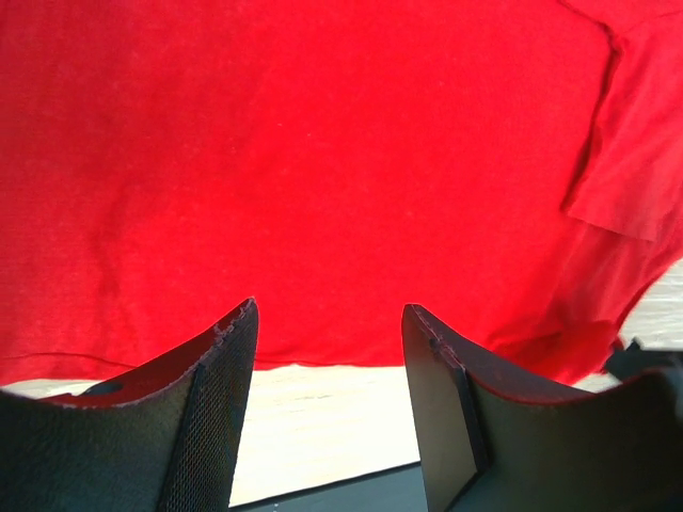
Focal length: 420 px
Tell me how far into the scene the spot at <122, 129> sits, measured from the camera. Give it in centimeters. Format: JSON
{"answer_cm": 19.5}

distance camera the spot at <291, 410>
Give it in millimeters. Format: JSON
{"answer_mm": 305}

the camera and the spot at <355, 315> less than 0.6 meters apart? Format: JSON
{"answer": true}

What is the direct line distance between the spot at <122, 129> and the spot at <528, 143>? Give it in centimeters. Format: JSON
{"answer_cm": 27.1}

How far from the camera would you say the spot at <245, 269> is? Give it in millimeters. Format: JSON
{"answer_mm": 247}

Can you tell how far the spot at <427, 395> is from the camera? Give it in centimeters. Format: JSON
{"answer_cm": 11.2}

